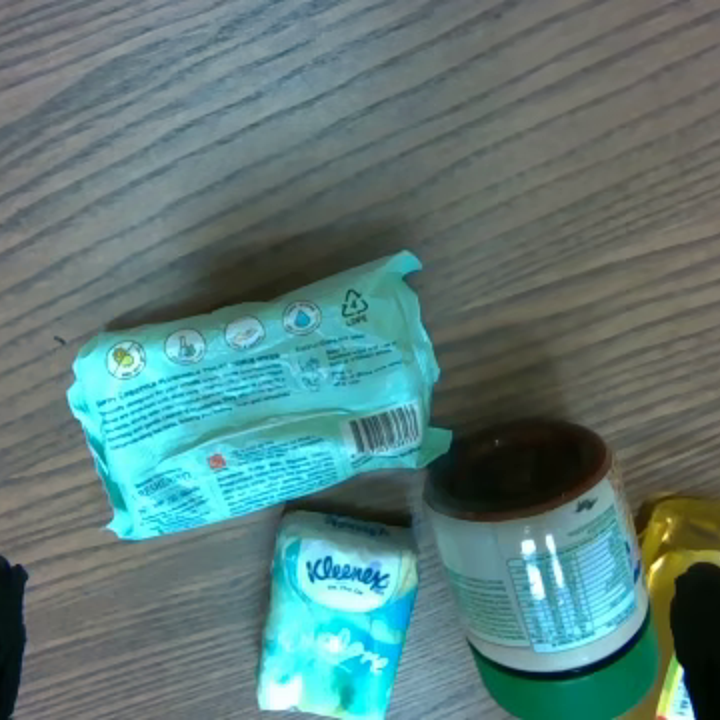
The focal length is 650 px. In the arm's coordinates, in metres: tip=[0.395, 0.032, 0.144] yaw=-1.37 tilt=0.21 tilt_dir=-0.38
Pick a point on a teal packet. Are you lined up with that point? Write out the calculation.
Teal packet: pixel (253, 401)
Where the gripper would land: (322, 366)
Error right in the picture ≈ -0.023 m
Error up in the picture ≈ -0.012 m
Picture right, in the arm's axes = (cos(yaw), sin(yaw)) = (cos(-1.37), sin(-1.37)) = (0.199, -0.980)
Picture up, in the arm's axes = (-sin(yaw), cos(yaw)) = (0.980, 0.199)
Move = error right × picture right + error up × picture up = -0.023 × (0.199, -0.980) + (-0.012) × (0.980, 0.199) = (-0.016, 0.020) m
Goal = tip + move = (0.395, 0.032) + (-0.016, 0.020) = (0.379, 0.052) m
Distance to move = √((-0.016)² + 0.020²) = 0.026 m
Lined up (within 0.02 m)? 0.026 ≥ 0.02, so no
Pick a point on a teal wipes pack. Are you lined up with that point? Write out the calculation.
Teal wipes pack: pixel (345, 573)
Where the gripper would land: (322, 366)
Error right in the picture ≈ 0.007 m
Error up in the picture ≈ -0.075 m
Picture right, in the arm's axes = (cos(yaw), sin(yaw)) = (cos(-1.37), sin(-1.37)) = (0.199, -0.980)
Picture up, in the arm's axes = (-sin(yaw), cos(yaw)) = (0.980, 0.199)
Move = error right × picture right + error up × picture up = 0.007 × (0.199, -0.980) + (-0.075) × (0.980, 0.199) = (-0.072, -0.022) m
Goal = tip + move = (0.395, 0.032) + (-0.072, -0.022) = (0.323, 0.010) m
Distance to move = √((-0.072)² + (-0.022)²) = 0.075 m
Lined up (within 0.02 m)? 0.075 ≥ 0.02, so no
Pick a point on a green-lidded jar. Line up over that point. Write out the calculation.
Green-lidded jar: pixel (523, 497)
Where the gripper would land: (322, 366)
Error right in the picture ≈ 0.060 m
Error up in the picture ≈ -0.035 m
Picture right, in the arm's axes = (cos(yaw), sin(yaw)) = (cos(-1.37), sin(-1.37)) = (0.199, -0.980)
Picture up, in the arm's axes = (-sin(yaw), cos(yaw)) = (0.980, 0.199)
Move = error right × picture right + error up × picture up = 0.060 × (0.199, -0.980) + (-0.035) × (0.980, 0.199) = (-0.022, -0.066) m
Goal = tip + move = (0.395, 0.032) + (-0.022, -0.066) = (0.373, -0.034) m
Distance to move = √((-0.022)² + (-0.066)²) = 0.070 m
Lined up before the move (within 0.02 m)? 0.070 ≥ 0.02, so no
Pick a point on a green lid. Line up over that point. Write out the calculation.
Green lid: pixel (585, 689)
Where the gripper would land: (322, 366)
Error right in the picture ≈ 0.081 m
Error up in the picture ≈ -0.097 m
Picture right, in the arm's axes = (cos(yaw), sin(yaw)) = (cos(-1.37), sin(-1.37)) = (0.199, -0.980)
Picture up, in the arm's axes = (-sin(yaw), cos(yaw)) = (0.980, 0.199)
Move = error right × picture right + error up × picture up = 0.081 × (0.199, -0.980) + (-0.097) × (0.980, 0.199) = (-0.079, -0.099) m
Goal = tip + move = (0.395, 0.032) + (-0.079, -0.099) = (0.316, -0.067) m
Distance to move = √((-0.079)² + (-0.099)²) = 0.127 m
Lined up before the move (within 0.02 m)? 0.127 ≥ 0.02, so no
